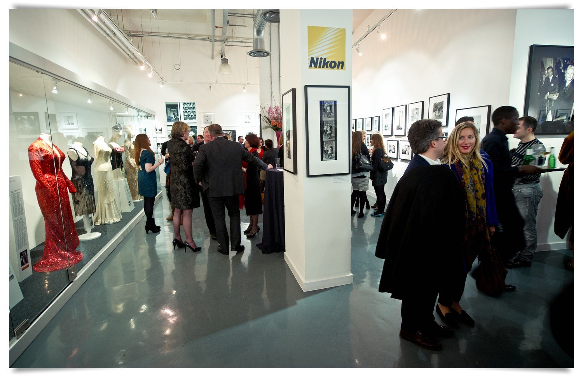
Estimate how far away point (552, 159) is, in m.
2.699
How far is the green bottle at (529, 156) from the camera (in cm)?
293.6
